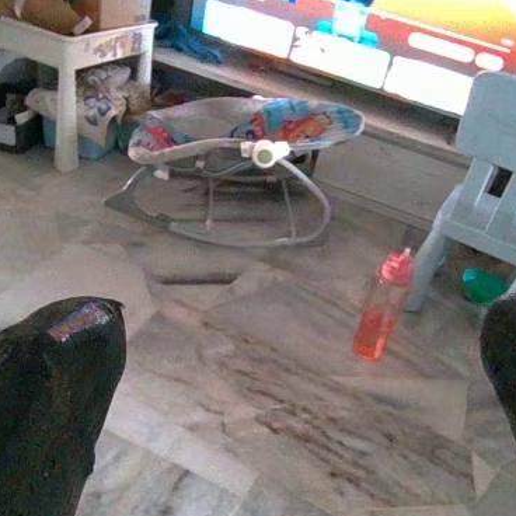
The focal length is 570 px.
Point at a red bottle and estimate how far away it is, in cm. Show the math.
Position in the image: (380, 306)
Endpoints: (366, 297), (399, 308)
Apparent span = √((399 − 366)² + (308 − 297)²) = 35 px
Actual span ≈ 7.5 cm
Distance from the camera = focal length × actual span ÷ apparent span = 570 × 7.5 ÷ 35 = 122.1 cm
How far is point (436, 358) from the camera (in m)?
1.360
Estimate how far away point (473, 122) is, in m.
1.226
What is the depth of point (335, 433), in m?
1.109
